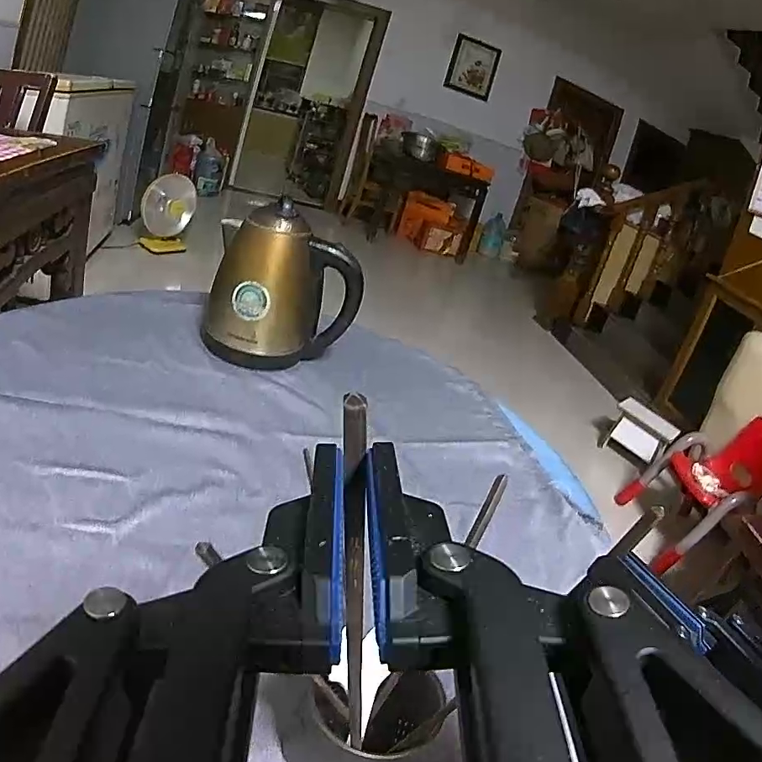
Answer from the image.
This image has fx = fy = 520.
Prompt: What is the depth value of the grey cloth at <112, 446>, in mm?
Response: 496

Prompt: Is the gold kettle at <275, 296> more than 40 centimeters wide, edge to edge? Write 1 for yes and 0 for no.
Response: 0

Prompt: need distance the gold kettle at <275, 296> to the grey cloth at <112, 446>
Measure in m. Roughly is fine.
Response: 0.30

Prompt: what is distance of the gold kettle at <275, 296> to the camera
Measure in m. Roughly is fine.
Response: 0.70

